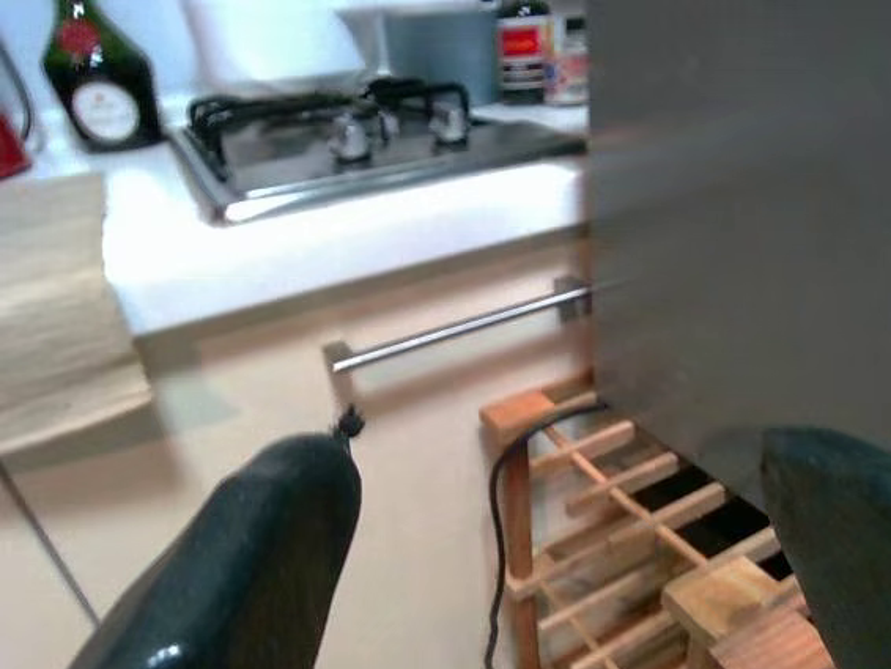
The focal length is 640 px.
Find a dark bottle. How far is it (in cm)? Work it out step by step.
Pixel: (96, 70)
Endpoints: (59, 95), (142, 53)
Size in pixels = √((142 − 59)² + (95 − 53)²) = 93 px
Physical size ≈ 9.0 cm
Depth = focal length × physical size / size in pixels = 640 × 9.0 / 93 = 61.9 cm
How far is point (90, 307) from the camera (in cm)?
32.1
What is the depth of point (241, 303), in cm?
36.6
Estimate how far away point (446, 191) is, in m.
0.417
